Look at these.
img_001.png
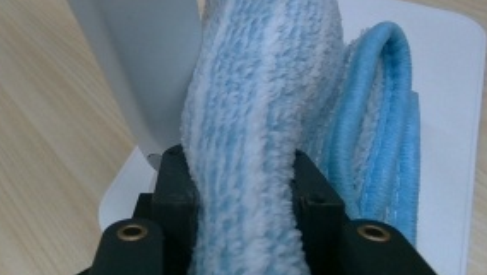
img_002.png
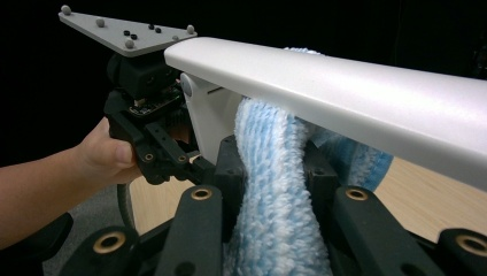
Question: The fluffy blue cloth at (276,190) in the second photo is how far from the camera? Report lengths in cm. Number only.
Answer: 7.4

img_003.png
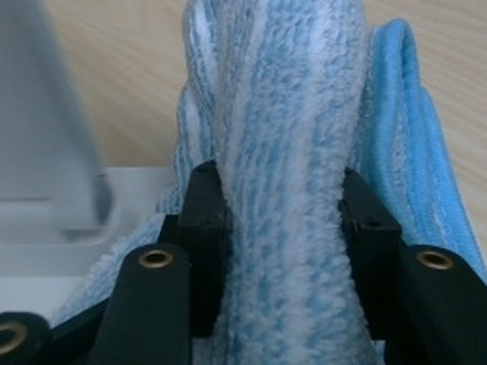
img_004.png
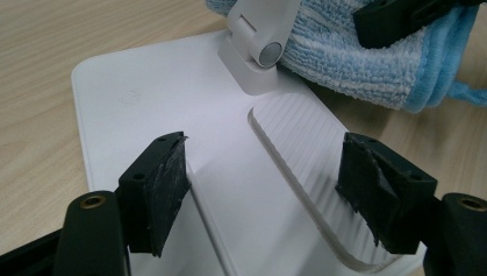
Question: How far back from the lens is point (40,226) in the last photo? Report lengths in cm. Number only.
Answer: 10.1

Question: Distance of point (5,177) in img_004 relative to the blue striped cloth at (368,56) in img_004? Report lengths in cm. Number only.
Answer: 17.3

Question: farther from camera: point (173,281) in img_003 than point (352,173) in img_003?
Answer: no

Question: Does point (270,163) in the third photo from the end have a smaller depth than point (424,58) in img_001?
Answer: yes

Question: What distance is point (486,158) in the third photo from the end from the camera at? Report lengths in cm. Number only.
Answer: 6.4

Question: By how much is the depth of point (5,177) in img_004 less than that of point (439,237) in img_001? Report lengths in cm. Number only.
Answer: 3.4

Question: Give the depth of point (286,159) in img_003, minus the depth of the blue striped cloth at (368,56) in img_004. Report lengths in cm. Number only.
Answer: -4.0

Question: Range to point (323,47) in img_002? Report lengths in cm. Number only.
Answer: 154.6

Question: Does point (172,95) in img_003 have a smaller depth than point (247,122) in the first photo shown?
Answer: no

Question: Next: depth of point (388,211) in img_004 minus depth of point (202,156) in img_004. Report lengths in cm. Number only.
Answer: -5.2

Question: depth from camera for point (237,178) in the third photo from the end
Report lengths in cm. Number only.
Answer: 7.6

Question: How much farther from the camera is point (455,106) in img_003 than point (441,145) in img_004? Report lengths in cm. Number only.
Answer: 2.4

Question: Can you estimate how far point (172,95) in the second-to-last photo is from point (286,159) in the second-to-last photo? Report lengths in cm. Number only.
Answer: 12.0

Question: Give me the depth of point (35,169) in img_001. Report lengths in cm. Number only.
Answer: 16.1

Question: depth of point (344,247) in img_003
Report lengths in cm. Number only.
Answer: 7.4

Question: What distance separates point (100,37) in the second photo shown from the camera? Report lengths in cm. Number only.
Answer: 16.1

